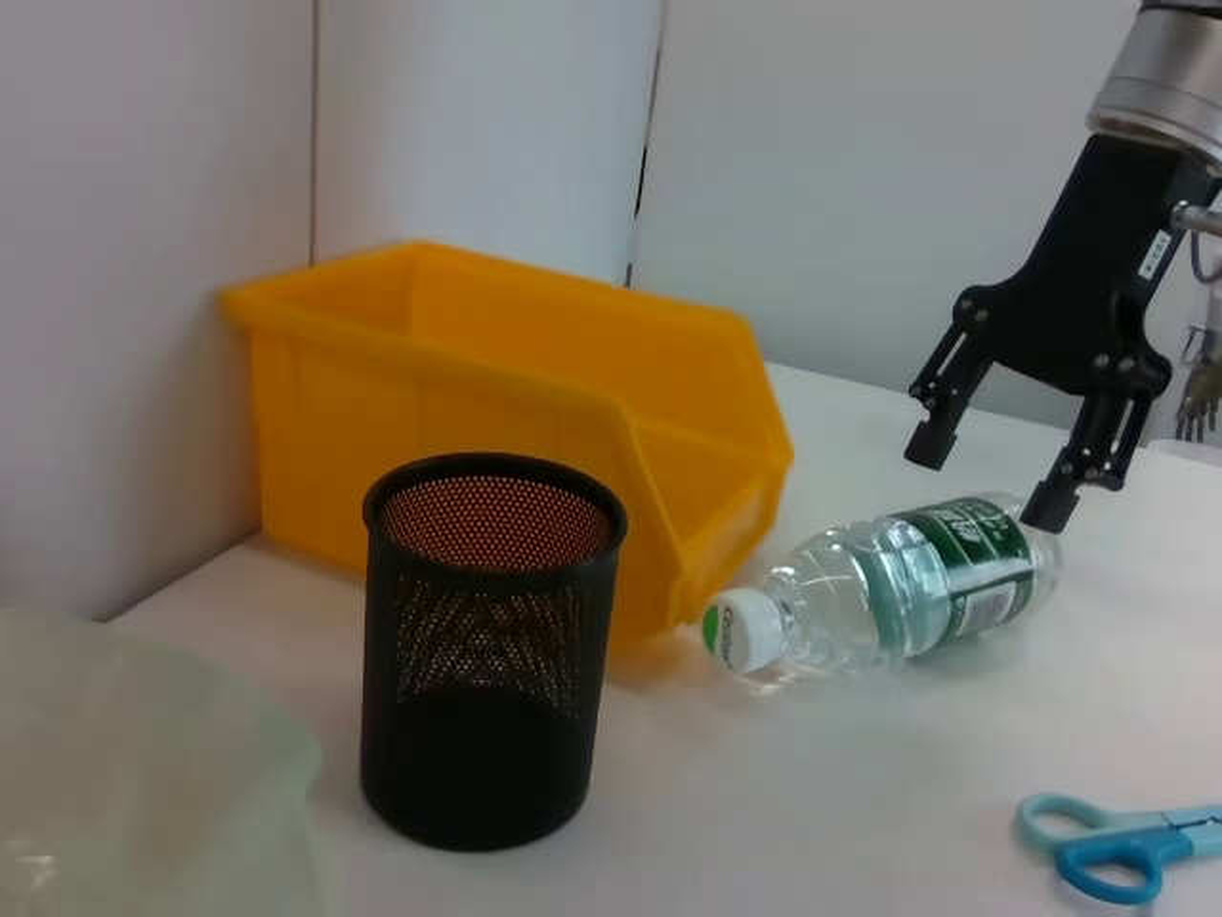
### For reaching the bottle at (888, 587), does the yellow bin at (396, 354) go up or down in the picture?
down

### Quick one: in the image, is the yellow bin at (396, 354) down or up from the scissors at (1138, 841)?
up

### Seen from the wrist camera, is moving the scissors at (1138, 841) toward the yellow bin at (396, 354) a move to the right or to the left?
left

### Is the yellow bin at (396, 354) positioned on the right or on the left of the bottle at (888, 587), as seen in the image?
left

